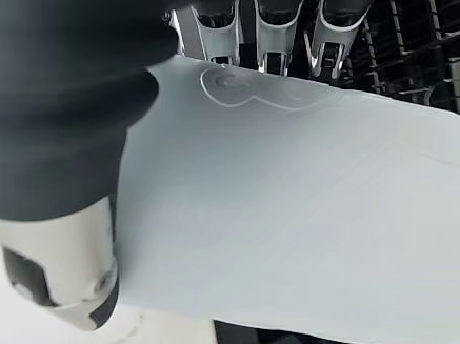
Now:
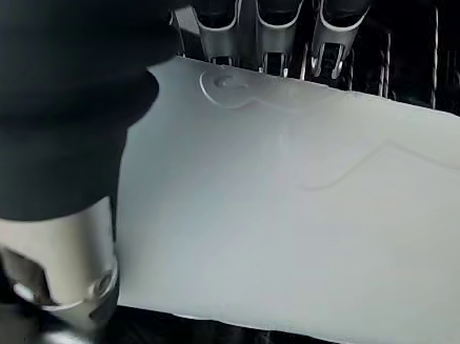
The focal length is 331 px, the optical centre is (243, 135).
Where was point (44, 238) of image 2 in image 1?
on the gripper
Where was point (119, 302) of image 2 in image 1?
on the gripper
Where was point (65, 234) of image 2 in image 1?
on the gripper
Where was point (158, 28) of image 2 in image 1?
on the gripper
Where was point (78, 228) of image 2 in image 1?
on the gripper
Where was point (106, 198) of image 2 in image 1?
on the gripper
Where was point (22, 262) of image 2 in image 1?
on the gripper
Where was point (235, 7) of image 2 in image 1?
on the gripper
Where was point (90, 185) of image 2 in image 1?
on the gripper
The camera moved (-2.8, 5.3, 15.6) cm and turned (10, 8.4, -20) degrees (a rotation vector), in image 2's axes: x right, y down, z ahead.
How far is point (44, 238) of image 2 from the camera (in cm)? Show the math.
Same point in image 1: it moves with the camera, so can't triangulate
Estimated depth ≈ 6.3 cm
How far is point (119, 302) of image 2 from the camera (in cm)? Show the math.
Same point in image 1: it moves with the camera, so can't triangulate
Estimated depth ≈ 9.0 cm
